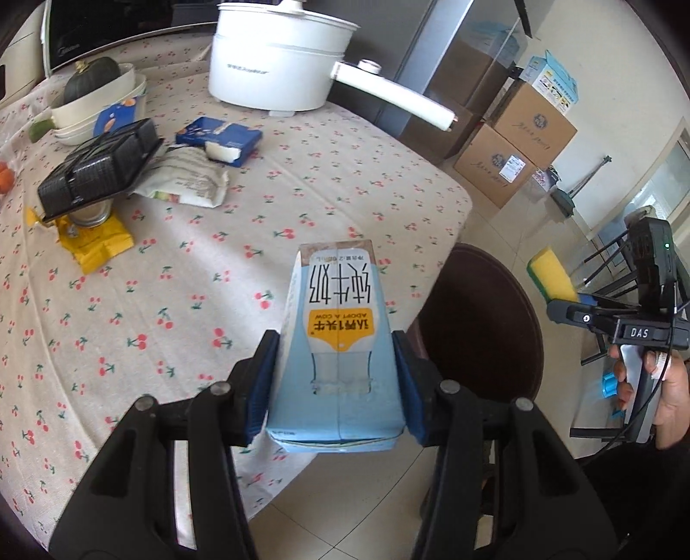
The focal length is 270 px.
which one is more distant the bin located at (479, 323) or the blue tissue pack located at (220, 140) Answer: the bin
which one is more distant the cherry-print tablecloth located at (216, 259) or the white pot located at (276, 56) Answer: the white pot
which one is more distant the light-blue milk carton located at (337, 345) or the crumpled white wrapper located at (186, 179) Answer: the crumpled white wrapper
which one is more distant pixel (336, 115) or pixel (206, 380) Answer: pixel (336, 115)
